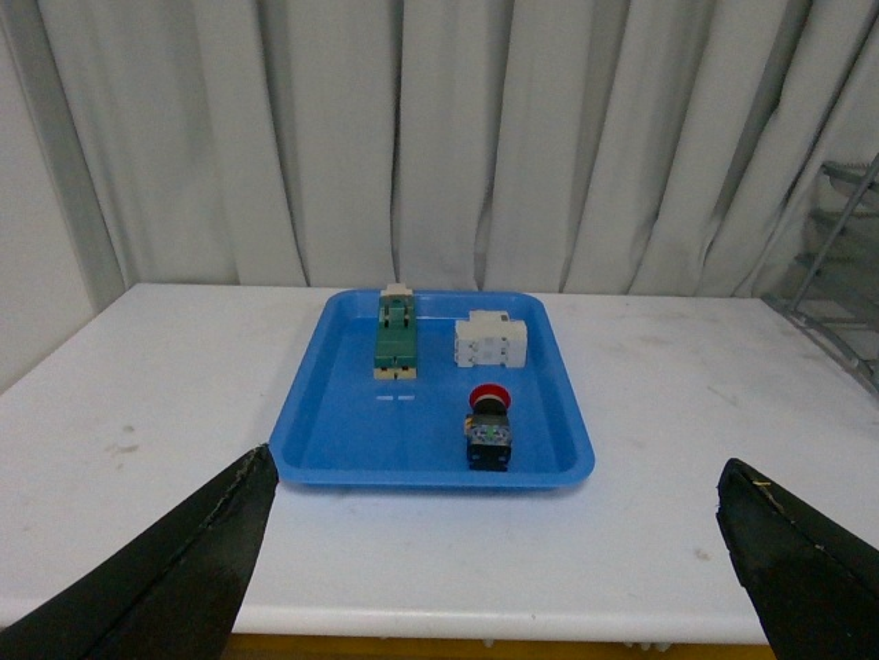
In which direction and by how much should the end effector translate sideways to align with the blue tray at (349, 429)? Use cm.
Answer:
left: 9.1
How far away along the pointing direction is the blue tray at (349, 429) from the gripper fingertips? Use cm. Just the number.
Answer:
32.2
